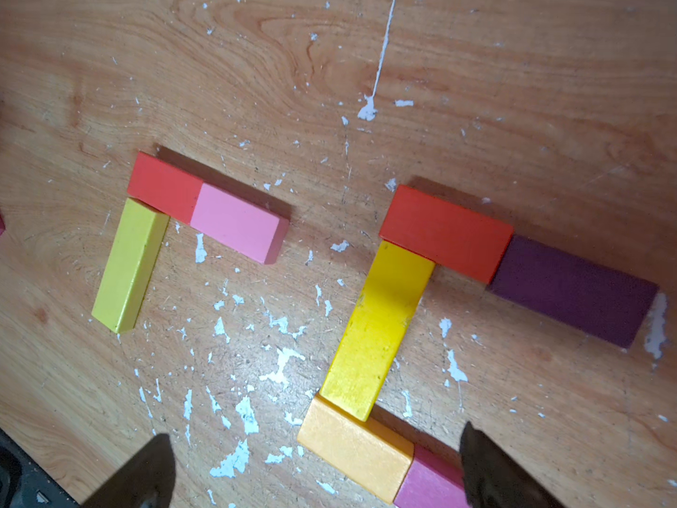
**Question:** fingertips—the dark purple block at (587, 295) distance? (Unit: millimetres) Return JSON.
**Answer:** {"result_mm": 135}

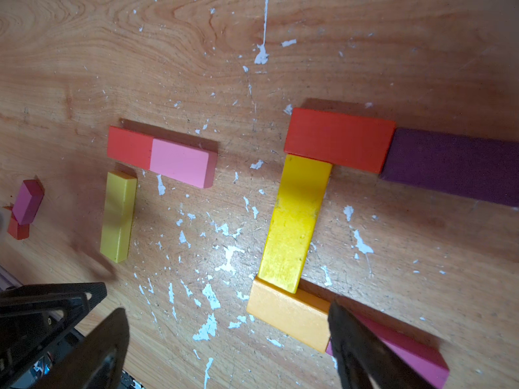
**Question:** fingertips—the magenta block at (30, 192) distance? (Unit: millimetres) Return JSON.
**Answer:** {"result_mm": 350}

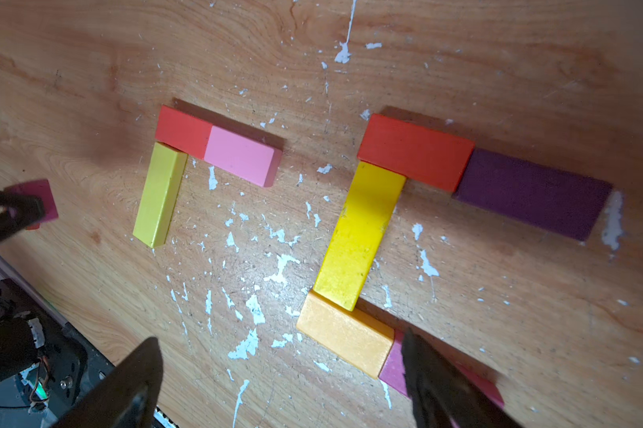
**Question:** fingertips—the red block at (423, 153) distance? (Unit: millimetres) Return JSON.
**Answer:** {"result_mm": 129}

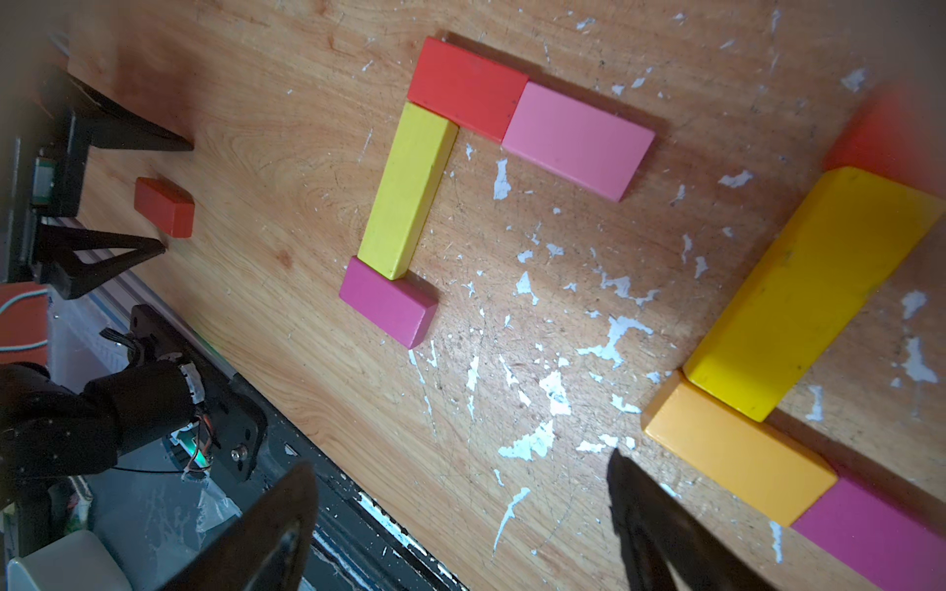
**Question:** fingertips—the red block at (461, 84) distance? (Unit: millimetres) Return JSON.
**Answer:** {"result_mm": 161}

